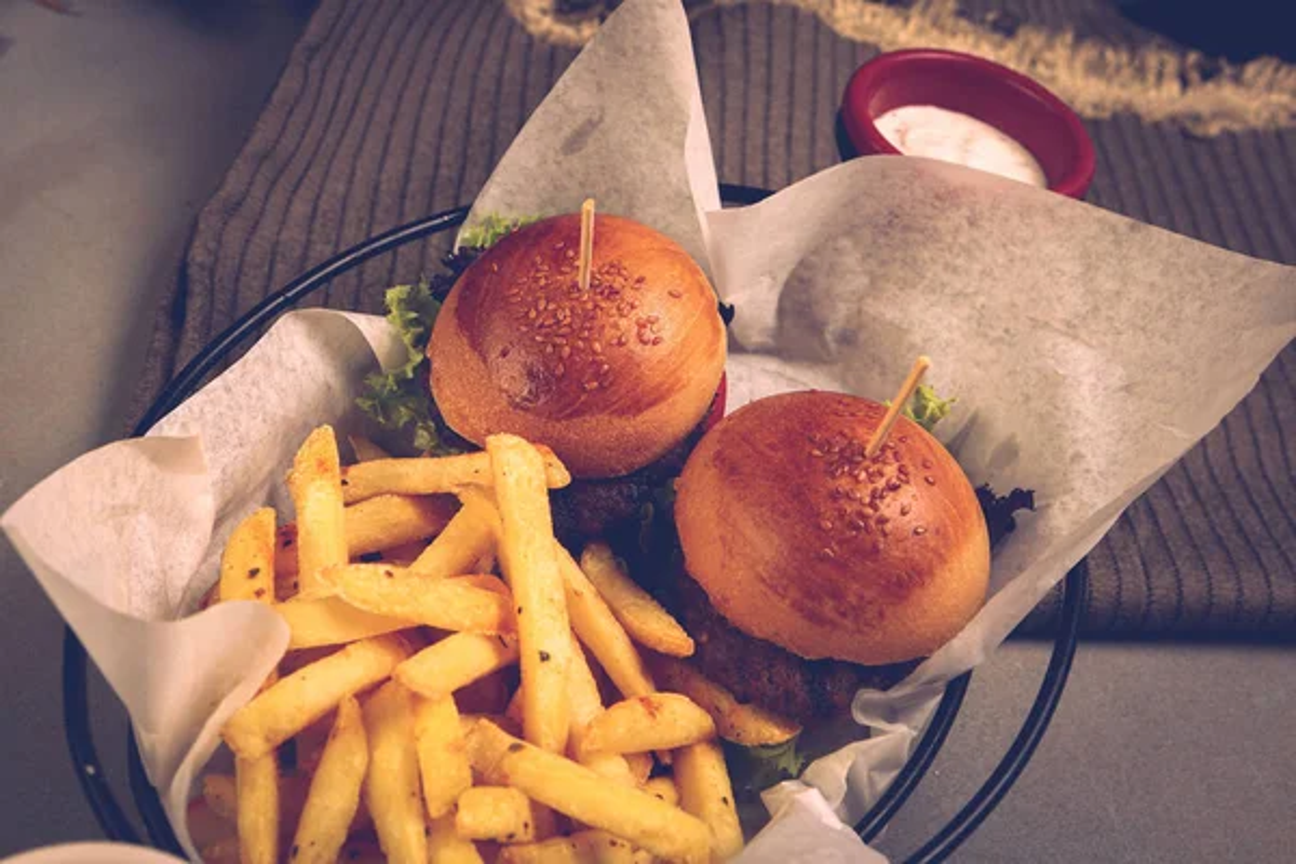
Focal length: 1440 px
* **the slider burger with sesame bun at (821, 549) range from camera (meters):** 0.32
* **the meat patty at (774, 666) / the wooden toothpick at (897, 405) distance (meters):** 0.07
* **estimated 3D distance, the red ramekin at (973, 100) to the spot at pixel (363, 685) (meters):** 0.28
* **the meat patty at (774, 666) depth value (meters):** 0.33
* **farther from camera (the spot at pixel (422, 7) vs the red ramekin at (973, 100)):** spot at pixel (422, 7)
* **nearer item, the french fry at (532, 586) vs the green lettuce leaf at (409, 376):** french fry
* **the wooden toothpick at (897, 405) depth estimate (meters):** 0.31
* **the spot at pixel (363, 685) depth from viewpoint (meters):** 0.30
